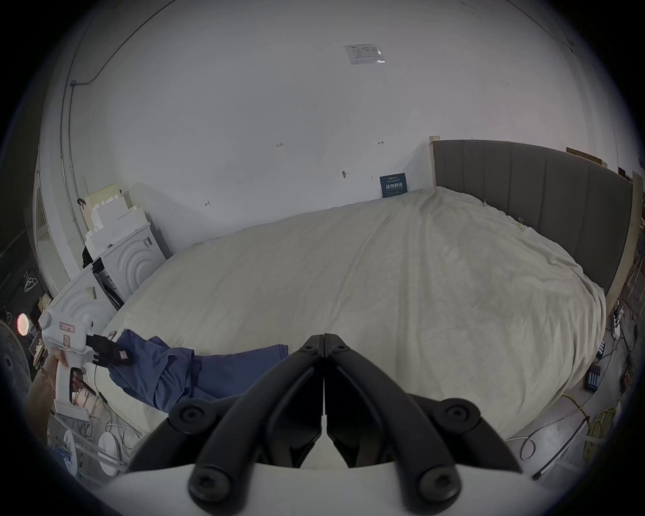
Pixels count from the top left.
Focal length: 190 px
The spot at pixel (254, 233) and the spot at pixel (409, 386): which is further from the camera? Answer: the spot at pixel (254, 233)
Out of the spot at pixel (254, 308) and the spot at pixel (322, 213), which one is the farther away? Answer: the spot at pixel (322, 213)
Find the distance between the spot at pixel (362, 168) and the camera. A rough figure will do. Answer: approximately 1.09 meters
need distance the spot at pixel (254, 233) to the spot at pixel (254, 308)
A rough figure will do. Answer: approximately 0.67 meters
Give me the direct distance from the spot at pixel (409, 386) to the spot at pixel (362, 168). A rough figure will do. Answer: approximately 1.15 meters
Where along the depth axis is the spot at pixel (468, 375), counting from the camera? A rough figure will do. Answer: approximately 0.20 meters
